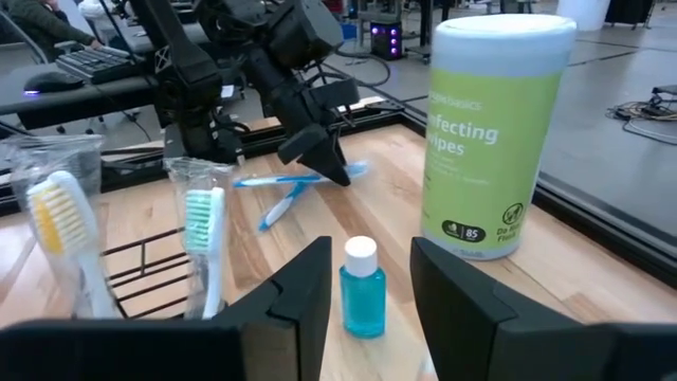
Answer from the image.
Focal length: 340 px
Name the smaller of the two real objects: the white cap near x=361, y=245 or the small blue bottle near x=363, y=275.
the white cap
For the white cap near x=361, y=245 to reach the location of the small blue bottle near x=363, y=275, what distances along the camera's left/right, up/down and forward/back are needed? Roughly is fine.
right 2 mm; down 22 mm; forward 1 mm
